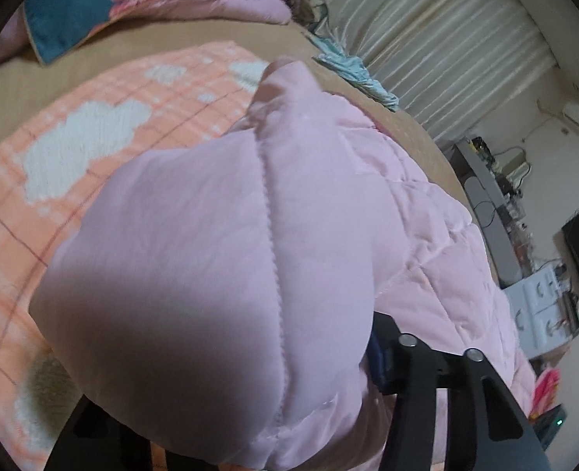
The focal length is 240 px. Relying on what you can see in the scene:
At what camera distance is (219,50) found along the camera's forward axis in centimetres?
34.3

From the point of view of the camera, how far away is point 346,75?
28.24 inches

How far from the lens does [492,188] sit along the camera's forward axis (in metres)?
1.535

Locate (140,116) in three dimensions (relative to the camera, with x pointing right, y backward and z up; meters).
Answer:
(-0.157, -0.192, 0.124)

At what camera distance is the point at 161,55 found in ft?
0.853

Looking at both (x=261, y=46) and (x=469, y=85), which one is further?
(x=469, y=85)

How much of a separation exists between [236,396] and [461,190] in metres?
1.423

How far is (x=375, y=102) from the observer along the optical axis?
79.6 cm

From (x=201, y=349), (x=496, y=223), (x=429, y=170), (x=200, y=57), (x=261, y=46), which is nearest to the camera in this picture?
(x=201, y=349)

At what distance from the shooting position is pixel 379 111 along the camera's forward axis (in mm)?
750

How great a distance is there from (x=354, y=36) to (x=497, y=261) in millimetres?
2339

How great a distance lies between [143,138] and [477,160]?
269.1 cm

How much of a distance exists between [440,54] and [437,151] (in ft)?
4.878

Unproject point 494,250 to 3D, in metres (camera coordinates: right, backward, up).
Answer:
(1.489, -1.274, -0.109)

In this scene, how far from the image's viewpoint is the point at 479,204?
155.9 cm

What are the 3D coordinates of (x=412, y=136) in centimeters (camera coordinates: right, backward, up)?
(52.9, -88.2, 43.1)

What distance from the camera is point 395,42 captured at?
159.3 cm

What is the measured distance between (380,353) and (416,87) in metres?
2.715

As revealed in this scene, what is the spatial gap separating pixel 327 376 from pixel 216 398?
0.109 ft

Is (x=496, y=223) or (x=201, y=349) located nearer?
(x=201, y=349)

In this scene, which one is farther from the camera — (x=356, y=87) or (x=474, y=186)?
(x=474, y=186)

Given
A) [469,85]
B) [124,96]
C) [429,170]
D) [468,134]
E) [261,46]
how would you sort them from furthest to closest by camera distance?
[468,134], [469,85], [429,170], [261,46], [124,96]

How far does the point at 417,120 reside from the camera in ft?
7.027
